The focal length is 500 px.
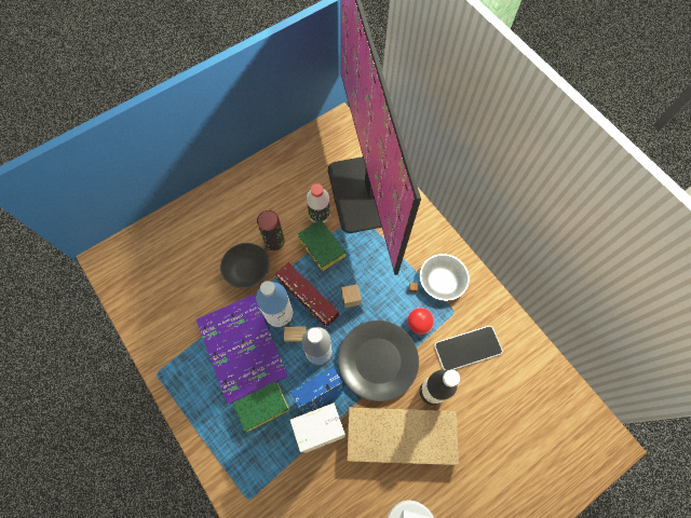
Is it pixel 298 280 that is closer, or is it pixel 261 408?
pixel 261 408

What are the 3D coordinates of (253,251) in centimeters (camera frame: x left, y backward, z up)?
(23.7, -129.1, 1.8)

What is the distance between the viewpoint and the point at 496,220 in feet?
4.707

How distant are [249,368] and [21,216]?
0.597 meters

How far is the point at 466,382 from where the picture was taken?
3.895 feet

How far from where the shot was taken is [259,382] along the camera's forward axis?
46.17 inches

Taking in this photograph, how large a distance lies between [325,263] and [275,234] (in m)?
0.144

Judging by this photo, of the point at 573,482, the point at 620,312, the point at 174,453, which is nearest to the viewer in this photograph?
the point at 573,482

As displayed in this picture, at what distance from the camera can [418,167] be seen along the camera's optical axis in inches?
65.65

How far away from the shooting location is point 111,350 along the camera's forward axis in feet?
6.663

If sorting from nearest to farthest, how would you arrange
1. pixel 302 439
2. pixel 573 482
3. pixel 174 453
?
pixel 302 439
pixel 573 482
pixel 174 453

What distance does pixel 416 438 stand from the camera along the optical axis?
109.8 cm

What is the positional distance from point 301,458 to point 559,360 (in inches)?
25.61

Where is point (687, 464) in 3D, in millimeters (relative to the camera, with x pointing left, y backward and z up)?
(-1284, -1885, -773)

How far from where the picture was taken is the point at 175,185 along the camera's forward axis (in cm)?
131.2

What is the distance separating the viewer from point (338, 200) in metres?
1.349

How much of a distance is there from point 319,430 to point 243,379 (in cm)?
27.8

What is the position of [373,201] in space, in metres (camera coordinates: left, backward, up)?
(-0.074, -1.348, 0.155)

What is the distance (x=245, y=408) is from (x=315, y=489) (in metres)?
0.234

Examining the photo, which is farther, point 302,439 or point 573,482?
point 573,482

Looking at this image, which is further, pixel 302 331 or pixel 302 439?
pixel 302 331

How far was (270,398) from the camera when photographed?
1.135 m

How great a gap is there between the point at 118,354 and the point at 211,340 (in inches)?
40.41
